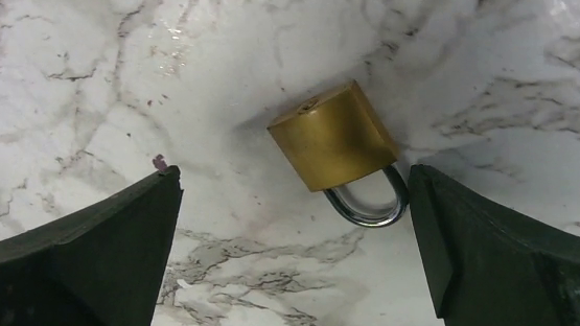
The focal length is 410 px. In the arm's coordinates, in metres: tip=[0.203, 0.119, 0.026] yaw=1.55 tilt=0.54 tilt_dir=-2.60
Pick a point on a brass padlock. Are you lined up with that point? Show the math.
Brass padlock: at (333, 137)
Spot straight below the gripper: (297, 175)
Offset right in the picture ≈ 0.015 m
Offset up in the picture ≈ 0.019 m
Picture right, in the arm's axes = (cos(yaw), sin(yaw)) = (cos(1.55), sin(1.55)) = (0.021, 1.000)
Picture up, in the arm's axes = (-sin(yaw), cos(yaw)) = (-1.000, 0.021)
Move = offset right × picture right + offset up × picture up = 0.015 × (0.021, 1.000) + 0.019 × (-1.000, 0.021) = (-0.019, 0.015) m
Target = tip + move = (0.203, 0.119) + (-0.019, 0.015) = (0.184, 0.134) m
Length of the move = √((-0.019)² + 0.015²) = 0.024 m
Lined up (within 0.02 m)? 0.024 ≥ 0.02, so no
